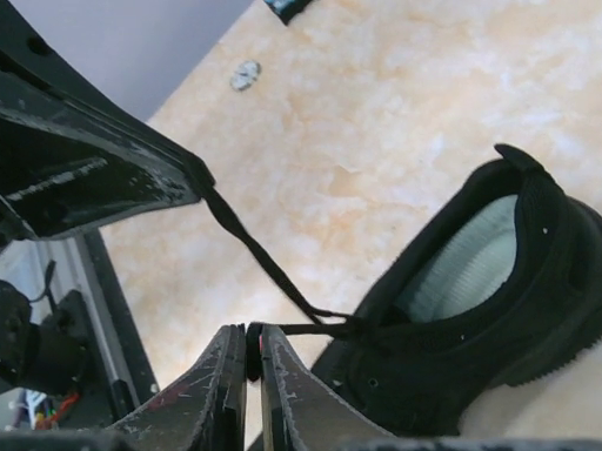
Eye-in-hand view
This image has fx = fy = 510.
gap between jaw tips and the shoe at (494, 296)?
0.135 m.

